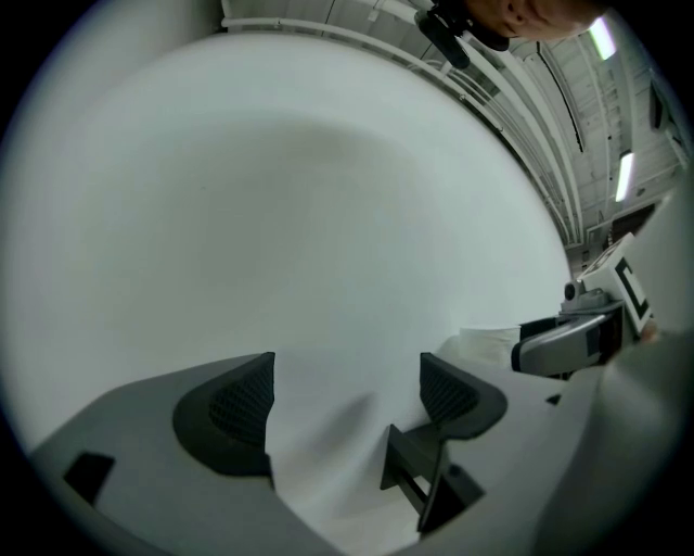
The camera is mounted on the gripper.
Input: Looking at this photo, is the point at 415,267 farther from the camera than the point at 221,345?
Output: yes
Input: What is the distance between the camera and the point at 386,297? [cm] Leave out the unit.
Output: 14.0
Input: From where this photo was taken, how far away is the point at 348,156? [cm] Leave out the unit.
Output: 16.1
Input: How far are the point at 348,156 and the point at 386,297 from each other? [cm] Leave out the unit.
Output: 15.8
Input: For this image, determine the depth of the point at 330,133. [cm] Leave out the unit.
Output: 16.2
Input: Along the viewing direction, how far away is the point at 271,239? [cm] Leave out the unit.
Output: 11.7
